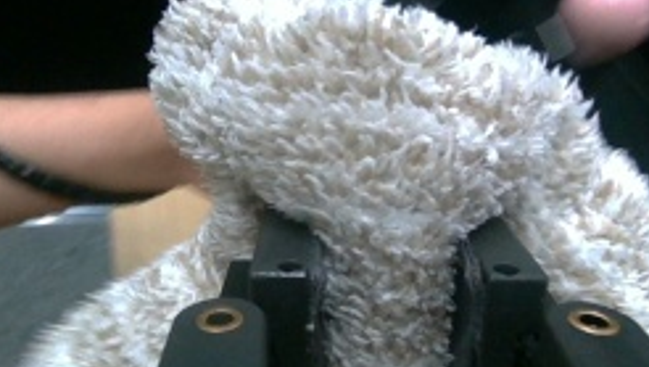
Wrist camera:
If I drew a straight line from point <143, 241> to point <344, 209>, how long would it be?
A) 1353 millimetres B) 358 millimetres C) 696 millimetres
B
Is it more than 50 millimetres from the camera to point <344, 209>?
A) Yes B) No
A
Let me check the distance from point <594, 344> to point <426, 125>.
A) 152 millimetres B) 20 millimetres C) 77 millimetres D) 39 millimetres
D
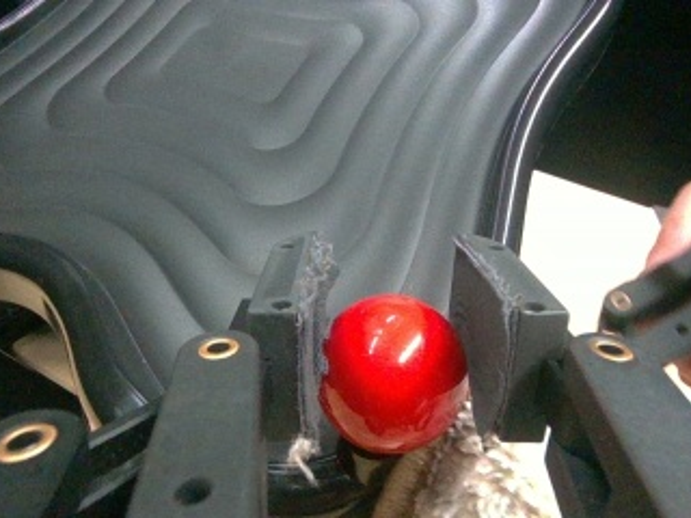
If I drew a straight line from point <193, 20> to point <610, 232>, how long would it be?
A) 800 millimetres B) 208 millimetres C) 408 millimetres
C
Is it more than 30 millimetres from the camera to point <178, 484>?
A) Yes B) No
A
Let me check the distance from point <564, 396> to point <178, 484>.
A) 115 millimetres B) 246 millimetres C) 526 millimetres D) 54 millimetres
D
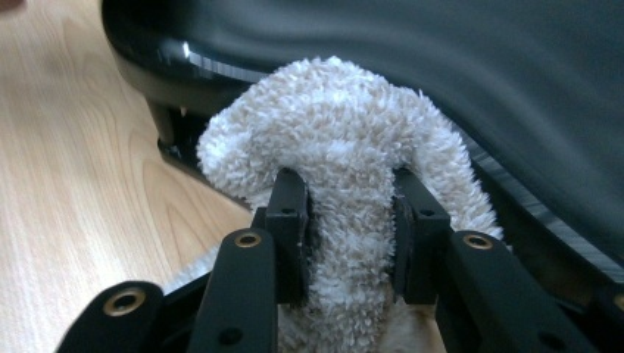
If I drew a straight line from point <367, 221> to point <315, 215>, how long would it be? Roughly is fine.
14 millimetres
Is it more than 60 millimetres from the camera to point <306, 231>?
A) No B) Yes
B
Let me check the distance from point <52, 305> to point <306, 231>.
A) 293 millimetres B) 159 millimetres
B
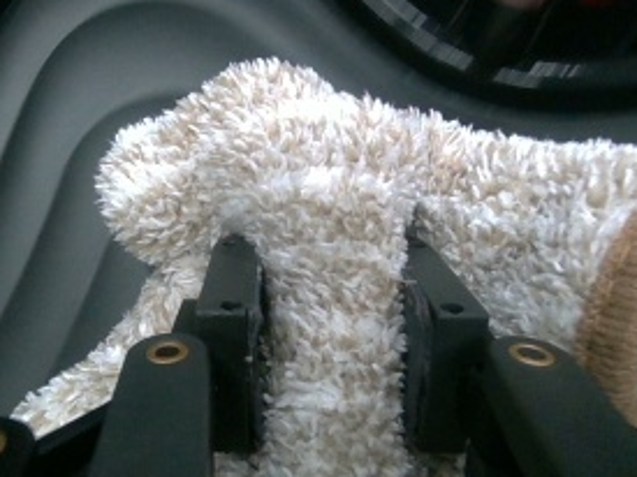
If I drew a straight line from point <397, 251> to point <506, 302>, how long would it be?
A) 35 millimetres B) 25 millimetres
B
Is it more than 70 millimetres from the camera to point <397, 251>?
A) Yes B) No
A
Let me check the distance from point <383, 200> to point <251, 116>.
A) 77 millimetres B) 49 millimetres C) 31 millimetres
C
